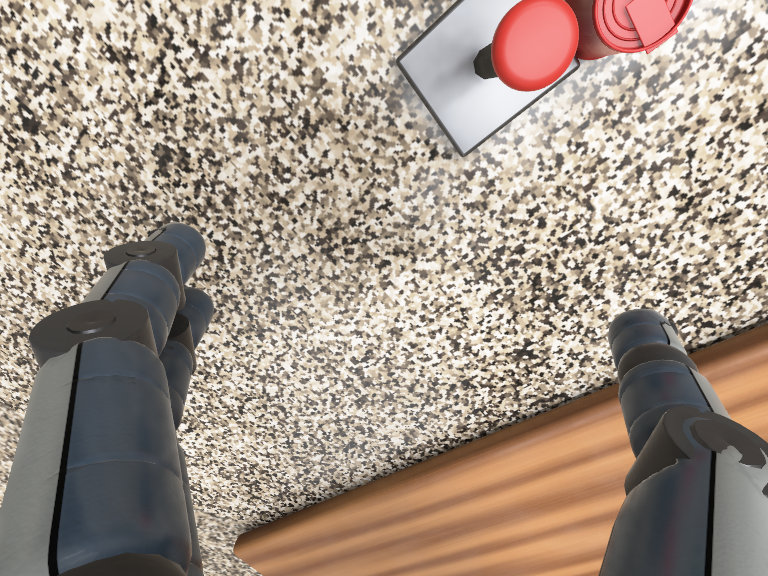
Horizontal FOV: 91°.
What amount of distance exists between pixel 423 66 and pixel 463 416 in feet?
0.940

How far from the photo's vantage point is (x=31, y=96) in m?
0.252

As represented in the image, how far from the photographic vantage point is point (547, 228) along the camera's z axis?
0.877 ft

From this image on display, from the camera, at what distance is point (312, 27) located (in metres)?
0.223

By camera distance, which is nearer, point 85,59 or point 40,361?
point 40,361

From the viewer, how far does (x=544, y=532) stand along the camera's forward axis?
385mm

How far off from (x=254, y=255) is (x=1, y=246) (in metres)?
0.209

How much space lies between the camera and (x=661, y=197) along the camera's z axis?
0.828 feet

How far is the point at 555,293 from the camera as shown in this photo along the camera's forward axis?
290mm

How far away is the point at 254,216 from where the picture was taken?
27.9cm

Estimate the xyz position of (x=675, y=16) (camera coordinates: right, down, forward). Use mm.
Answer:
(132, -123, 172)

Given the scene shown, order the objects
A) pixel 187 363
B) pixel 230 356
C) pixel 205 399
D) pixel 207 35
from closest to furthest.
1. pixel 187 363
2. pixel 207 35
3. pixel 230 356
4. pixel 205 399

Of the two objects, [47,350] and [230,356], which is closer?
[47,350]

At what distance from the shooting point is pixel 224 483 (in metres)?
0.427

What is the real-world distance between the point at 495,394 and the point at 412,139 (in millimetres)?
228

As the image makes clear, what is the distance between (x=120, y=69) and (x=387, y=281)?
222 millimetres

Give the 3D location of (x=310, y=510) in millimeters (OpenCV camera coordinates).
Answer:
(-81, 246, 421)

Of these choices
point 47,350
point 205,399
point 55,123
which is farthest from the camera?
point 205,399

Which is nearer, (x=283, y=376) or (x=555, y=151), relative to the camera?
(x=555, y=151)

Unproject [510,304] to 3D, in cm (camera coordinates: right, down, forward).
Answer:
(9.9, 1.3, 29.7)

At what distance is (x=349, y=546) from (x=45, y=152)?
458 mm

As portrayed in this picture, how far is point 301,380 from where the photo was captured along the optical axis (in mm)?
349

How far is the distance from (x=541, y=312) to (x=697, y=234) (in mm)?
114
